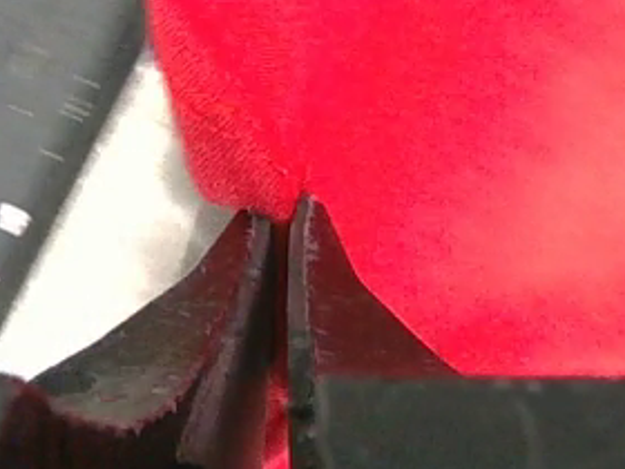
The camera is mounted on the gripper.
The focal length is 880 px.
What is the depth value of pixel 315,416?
3.4cm.

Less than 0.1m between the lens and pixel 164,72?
Nope.

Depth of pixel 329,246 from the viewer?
12.1cm.

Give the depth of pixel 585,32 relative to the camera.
14.9cm.

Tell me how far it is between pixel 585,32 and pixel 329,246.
6.4cm.

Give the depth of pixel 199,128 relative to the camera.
15.1cm.

